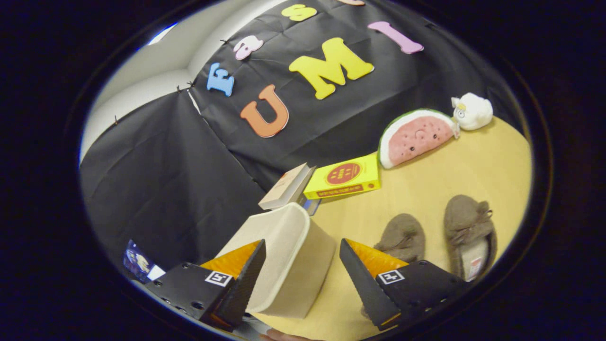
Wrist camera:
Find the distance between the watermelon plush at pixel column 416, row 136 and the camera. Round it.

Around 37 centimeters

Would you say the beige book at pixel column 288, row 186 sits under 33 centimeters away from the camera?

No

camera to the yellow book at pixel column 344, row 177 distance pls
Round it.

Around 50 centimeters

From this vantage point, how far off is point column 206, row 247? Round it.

Around 75 centimeters

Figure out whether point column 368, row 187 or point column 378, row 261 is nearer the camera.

Point column 378, row 261

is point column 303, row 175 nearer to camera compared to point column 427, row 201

No

